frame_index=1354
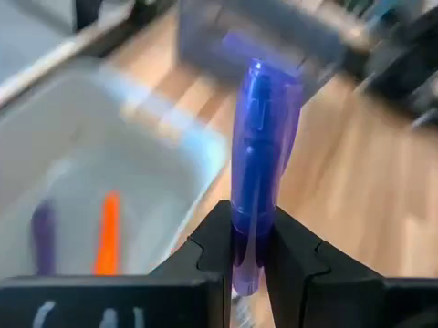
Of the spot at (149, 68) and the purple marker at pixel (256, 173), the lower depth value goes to the purple marker at pixel (256, 173).
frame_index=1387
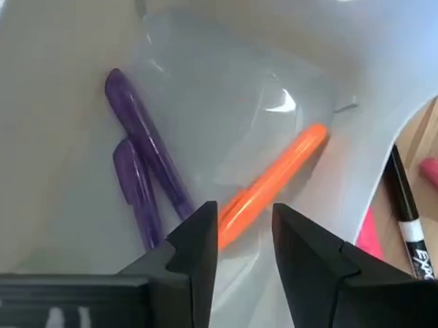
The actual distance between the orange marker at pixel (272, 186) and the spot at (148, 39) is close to 10.0 cm.
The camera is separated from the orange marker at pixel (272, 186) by 15.4 cm.
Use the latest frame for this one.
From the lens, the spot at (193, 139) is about 15.6 cm away.
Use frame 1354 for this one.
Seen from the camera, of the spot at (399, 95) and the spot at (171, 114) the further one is the spot at (399, 95).
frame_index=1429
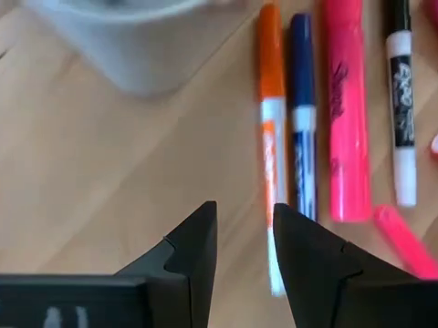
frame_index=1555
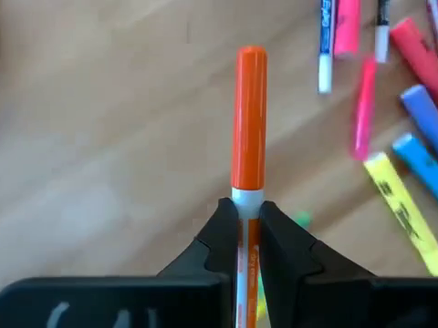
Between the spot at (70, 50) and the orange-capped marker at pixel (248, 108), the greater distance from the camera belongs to the spot at (70, 50).
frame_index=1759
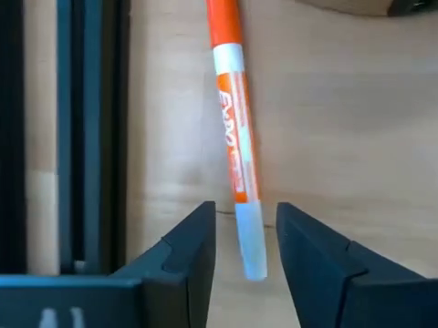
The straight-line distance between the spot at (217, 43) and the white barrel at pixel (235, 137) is 3.4 cm.
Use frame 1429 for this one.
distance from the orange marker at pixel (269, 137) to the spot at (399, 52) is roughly 8.2 cm
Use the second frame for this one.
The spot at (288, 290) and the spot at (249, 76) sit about 11.3 cm from each other.
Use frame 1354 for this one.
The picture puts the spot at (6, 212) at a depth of 22.8 cm.
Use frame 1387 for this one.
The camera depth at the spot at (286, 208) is 10.0 cm.
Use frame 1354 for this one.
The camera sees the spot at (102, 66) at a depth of 33.5 cm.
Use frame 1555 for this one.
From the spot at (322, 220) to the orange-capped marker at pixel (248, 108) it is 18.4 cm.
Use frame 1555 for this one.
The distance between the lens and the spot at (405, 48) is 23.5 cm.
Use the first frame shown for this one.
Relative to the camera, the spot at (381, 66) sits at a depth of 45.4 cm.
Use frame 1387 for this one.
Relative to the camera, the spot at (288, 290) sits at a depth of 8.8 cm.
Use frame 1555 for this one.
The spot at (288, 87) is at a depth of 23.9 cm.
